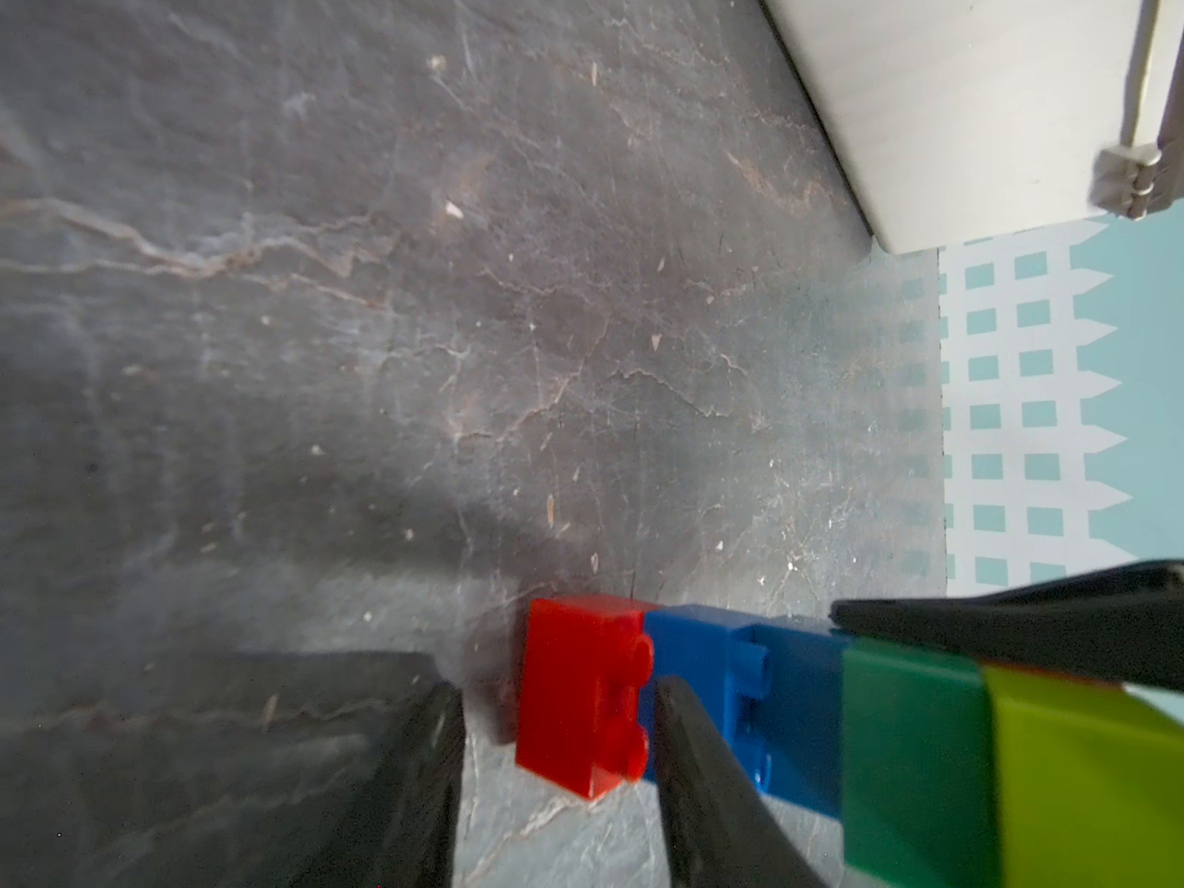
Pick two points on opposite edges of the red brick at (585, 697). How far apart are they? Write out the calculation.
True span ≈ 2.5 cm
Opposite edges: (519, 693), (638, 701)
Apparent span = √((638 − 519)² + (701 − 693)²) = 119 px
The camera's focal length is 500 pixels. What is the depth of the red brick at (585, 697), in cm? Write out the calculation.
Depth = focal length × true span ÷ apparent span = 500 × 2.5 ÷ 119 = 10.5 cm
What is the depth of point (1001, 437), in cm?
62.7
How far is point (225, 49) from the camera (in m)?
0.075
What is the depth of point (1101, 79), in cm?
22.7
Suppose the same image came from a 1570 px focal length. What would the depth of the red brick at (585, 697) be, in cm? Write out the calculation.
Depth = focal length × true span ÷ apparent span = 1570 × 2.5 ÷ 119 = 33.0 cm
